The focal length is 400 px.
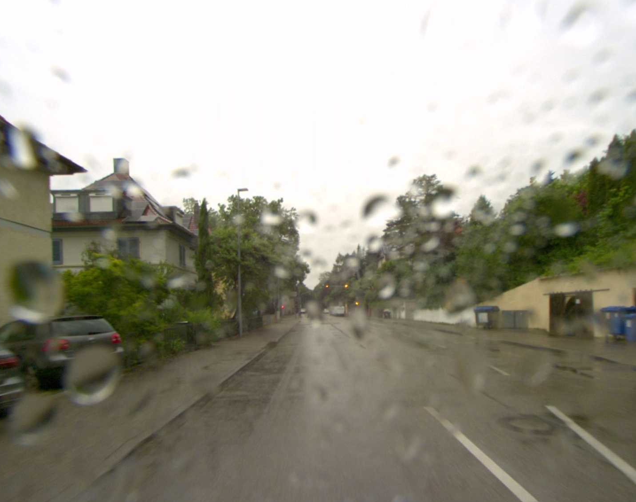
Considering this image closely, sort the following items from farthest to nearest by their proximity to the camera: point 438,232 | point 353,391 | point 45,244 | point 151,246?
1. point 438,232
2. point 151,246
3. point 45,244
4. point 353,391

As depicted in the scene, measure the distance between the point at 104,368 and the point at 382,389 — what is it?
5.78 meters

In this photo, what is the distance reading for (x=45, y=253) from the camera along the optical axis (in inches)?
509

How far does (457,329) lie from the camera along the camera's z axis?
29686 millimetres

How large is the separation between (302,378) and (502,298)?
20050 millimetres

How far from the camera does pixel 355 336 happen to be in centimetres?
2466

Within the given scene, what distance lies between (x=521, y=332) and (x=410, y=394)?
1936 cm

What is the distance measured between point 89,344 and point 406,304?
147 ft

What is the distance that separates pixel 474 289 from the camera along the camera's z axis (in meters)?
26.6

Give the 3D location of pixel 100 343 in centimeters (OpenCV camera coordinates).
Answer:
(-442, 189, 802)

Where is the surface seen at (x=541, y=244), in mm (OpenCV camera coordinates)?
(13317, -256, 24298)

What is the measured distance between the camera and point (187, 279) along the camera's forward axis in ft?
88.3

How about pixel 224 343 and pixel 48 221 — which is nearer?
pixel 48 221

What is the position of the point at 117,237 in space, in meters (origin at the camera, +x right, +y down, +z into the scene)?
(-11.43, -0.64, 23.48)

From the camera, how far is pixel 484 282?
26.0 metres

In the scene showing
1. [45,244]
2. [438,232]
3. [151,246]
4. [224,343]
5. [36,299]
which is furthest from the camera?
[438,232]

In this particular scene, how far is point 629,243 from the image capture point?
18.6 meters

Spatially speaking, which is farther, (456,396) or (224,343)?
(224,343)

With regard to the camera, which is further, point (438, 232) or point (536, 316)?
point (438, 232)

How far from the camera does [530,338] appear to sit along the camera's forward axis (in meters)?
21.8

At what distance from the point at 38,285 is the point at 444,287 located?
29.9 metres

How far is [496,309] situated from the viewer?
83.7 ft

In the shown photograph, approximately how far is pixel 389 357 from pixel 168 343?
7.54 meters
